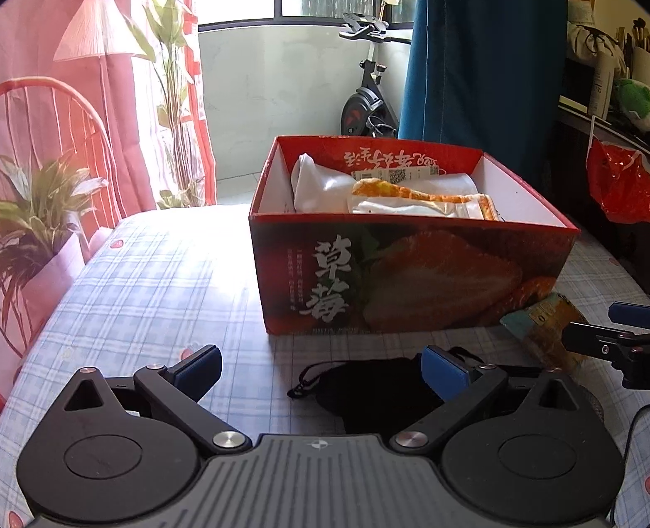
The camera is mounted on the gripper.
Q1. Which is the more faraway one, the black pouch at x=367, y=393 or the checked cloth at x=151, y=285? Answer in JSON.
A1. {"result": "checked cloth"}

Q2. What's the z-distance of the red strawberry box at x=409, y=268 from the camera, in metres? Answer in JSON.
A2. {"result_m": 0.243}

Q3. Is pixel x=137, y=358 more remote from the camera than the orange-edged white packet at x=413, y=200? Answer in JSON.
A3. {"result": false}

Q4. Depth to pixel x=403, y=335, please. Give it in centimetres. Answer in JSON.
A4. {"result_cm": 29.3}

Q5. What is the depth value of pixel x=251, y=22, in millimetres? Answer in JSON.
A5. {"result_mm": 1447}

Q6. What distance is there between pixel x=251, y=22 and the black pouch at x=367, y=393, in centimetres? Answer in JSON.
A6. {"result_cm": 206.9}

